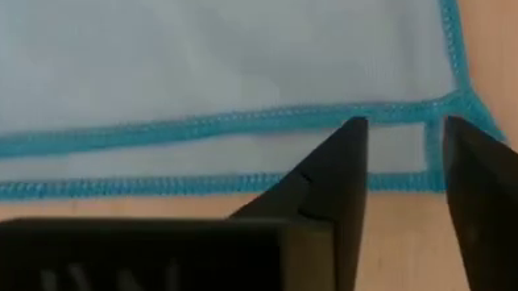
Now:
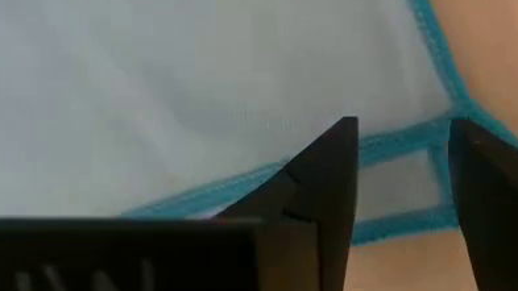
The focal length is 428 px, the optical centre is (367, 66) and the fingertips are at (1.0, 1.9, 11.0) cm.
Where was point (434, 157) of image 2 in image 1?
[429, 132]
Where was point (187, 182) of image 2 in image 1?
[217, 107]
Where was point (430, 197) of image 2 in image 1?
[420, 163]
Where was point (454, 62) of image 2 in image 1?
[464, 55]
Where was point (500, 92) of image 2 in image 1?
[493, 89]
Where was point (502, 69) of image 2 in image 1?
[499, 71]
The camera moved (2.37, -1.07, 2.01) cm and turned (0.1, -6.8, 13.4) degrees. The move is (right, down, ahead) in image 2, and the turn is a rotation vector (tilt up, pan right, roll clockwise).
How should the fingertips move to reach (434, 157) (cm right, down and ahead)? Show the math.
In image 1: (429, 132)
Lens distortion: small
With the camera's turn undone = (429, 132) rotated by (-0.1, 6.8, -13.4) degrees = (496, 112)
Shift in x = 496 - 434 = 62 px
Pixels from centre = 496 - 367 = 129 px
Depth = (focal length × move right - pixels from centre × move ahead) / shift = (428 × 2.37 - 129 × 2.01) / 62 = (1014.36 - 259.29) / 62 = 755.07 / 62 = 12.2 cm
Right of the camera = (x - centre x) × depth / focal length = (434 - 367) × 12.2 / 428 = 1.9 cm
Down from the camera = (y - centre y) × depth / focal length = (157 - 66) × 12.2 / 428 = 2.6 cm
From the fingertips = (right, down, depth) - fingertips = (1.9, 2.6, 12.2) - (1.0, 1.9, 11.0) = (0.9, 0.7, 1.2) cm
Between the fingers? maybe
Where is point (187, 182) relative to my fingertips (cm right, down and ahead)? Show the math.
In image 1: (217, 107)
Lens distortion: small
With the camera's turn undone = (217, 107) rotated by (-0.1, 6.8, -13.4) degrees = (285, 133)
Shift in x = 285 - 187 = 98 px
Pixels from centre = 285 - 367 = -82 px
Depth = (focal length × move right - pixels from centre × move ahead) / shift = (428 × 2.37 - (-82) × 2.01) / 98 = (1014.36 - (-164.82)) / 98 = 1179.18 / 98 = 12.0 cm
Right of the camera = (x - centre x) × depth / focal length = (187 - 367) × 12.0 / 428 = -5.0 cm
Down from the camera = (y - centre y) × depth / focal length = (182 - 66) × 12.0 / 428 = 3.3 cm
From the fingertips = (right, down, depth) - fingertips = (-5.0, 3.3, 12.0) - (1.0, 1.9, 11.0) = (-6.0, 1.4, 1.0) cm
Between the fingers? no
